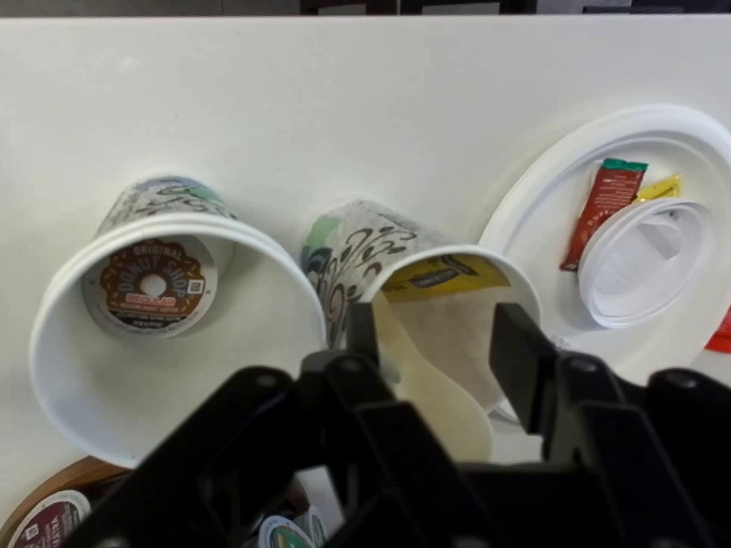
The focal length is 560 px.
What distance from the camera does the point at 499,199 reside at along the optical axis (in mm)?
335

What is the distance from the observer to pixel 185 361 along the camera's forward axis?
22.9cm

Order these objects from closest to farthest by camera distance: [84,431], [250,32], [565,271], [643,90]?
[84,431] < [250,32] < [643,90] < [565,271]

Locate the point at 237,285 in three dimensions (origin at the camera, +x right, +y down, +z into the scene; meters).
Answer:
(-0.056, 0.005, 0.244)

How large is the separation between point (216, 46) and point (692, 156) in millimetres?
293

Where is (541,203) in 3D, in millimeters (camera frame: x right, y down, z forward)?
(105, -42, 344)

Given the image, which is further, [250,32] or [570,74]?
[570,74]

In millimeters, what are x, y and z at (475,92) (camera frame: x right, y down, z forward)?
(58, -96, 301)

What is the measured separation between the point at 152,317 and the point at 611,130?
0.265 m

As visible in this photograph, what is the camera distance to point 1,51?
0.720ft

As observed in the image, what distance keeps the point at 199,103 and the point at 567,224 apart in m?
0.234

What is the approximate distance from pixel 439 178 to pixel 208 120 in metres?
0.129

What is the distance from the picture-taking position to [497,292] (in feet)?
0.789

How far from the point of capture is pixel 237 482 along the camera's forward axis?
99mm

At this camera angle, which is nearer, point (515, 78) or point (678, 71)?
point (515, 78)

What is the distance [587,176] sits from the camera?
0.349m

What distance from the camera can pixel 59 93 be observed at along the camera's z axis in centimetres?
23.3

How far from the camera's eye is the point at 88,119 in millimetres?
240

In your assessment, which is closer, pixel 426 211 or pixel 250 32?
pixel 250 32

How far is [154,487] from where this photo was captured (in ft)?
0.284

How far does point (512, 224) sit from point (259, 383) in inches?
9.43

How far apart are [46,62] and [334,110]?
0.129 metres

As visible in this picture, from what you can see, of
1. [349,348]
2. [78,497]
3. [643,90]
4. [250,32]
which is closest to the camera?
[349,348]
